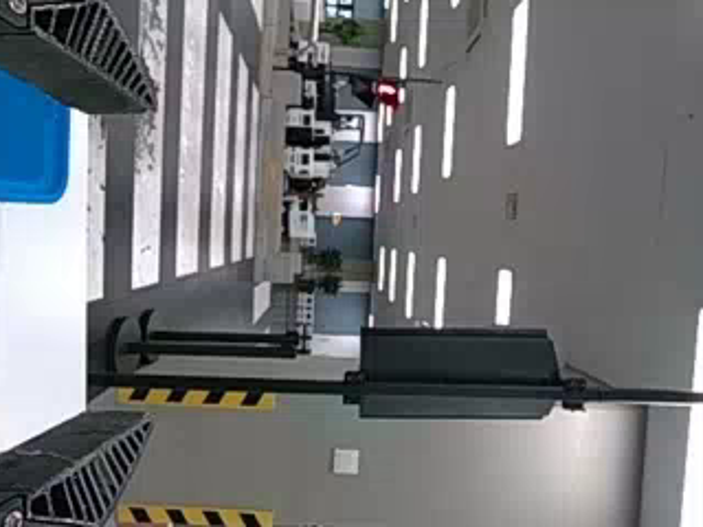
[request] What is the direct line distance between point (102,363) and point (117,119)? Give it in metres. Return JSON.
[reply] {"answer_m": 1.11}
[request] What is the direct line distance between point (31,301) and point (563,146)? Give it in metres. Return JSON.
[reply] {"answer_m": 3.50}
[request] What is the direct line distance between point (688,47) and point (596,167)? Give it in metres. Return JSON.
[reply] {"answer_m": 0.83}
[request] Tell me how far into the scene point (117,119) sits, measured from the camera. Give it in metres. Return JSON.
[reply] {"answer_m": 2.12}
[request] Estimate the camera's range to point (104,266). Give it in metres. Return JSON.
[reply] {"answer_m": 2.06}
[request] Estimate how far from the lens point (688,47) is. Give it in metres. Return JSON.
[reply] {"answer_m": 2.21}
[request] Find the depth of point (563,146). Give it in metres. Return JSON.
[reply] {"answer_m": 3.33}
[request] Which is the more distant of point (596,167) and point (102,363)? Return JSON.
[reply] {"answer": "point (596,167)"}
